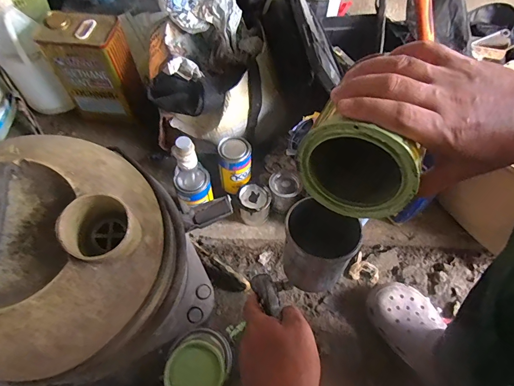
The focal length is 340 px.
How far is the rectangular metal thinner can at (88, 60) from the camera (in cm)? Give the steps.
Opposite edges: (48, 13), (156, 119)
Actual size ≈ 37.0 cm
Apparent size = √((156 - 48)² + (119 - 13)²) = 151 px
Depth = focal length × actual size / apparent size = 340 × 37.0 / 151 = 83.3 cm
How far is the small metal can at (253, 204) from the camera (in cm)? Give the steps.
Opposite edges: (253, 183), (253, 226)
Actual size ≈ 9.4 cm
Apparent size = 226 - 183 = 43 px
Depth = focal length × actual size / apparent size = 340 × 9.4 / 43 = 74.3 cm
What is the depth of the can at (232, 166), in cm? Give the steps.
Opposite edges: (234, 137), (234, 194)
Actual size ≈ 12.7 cm
Apparent size = 194 - 137 = 57 px
Depth = focal length × actual size / apparent size = 340 × 12.7 / 57 = 75.8 cm
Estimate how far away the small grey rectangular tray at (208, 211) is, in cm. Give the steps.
Opposite edges: (183, 221), (231, 204)
Actual size ≈ 8.6 cm
Apparent size = √((231 - 183)² + (221 - 204)²) = 51 px
Depth = focal length × actual size / apparent size = 340 × 8.6 / 51 = 57.3 cm
